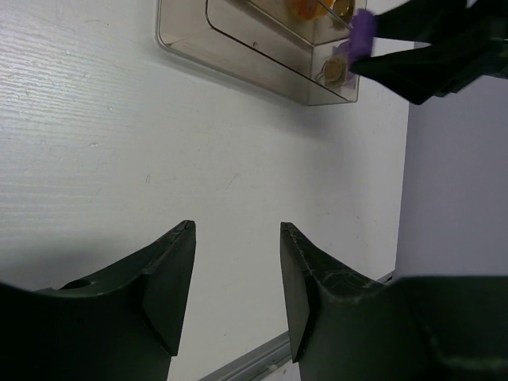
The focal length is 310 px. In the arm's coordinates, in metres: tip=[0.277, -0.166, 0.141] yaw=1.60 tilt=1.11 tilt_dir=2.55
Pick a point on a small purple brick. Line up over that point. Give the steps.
Small purple brick: at (363, 25)
Spot straight below the gripper: (113, 207)
Error right in the picture ≈ 0.206 m
Error up in the picture ≈ 0.172 m
Picture right, in the arm's axes = (cos(yaw), sin(yaw)) = (cos(1.60), sin(1.60)) = (-0.029, 1.000)
Picture up, in the arm's axes = (-sin(yaw), cos(yaw)) = (-1.000, -0.029)
Move = error right · picture right + error up · picture up = 0.206 · (-0.029, 1.000) + 0.172 · (-1.000, -0.029) = (-0.178, 0.201) m
Goal = tip + move = (0.277, -0.166) + (-0.178, 0.201) = (0.099, 0.035) m
Length of the move = √((-0.178)² + 0.201²) = 0.268 m
Lined up before moving (within 0.02 m)? 0.268 ≥ 0.02, so no
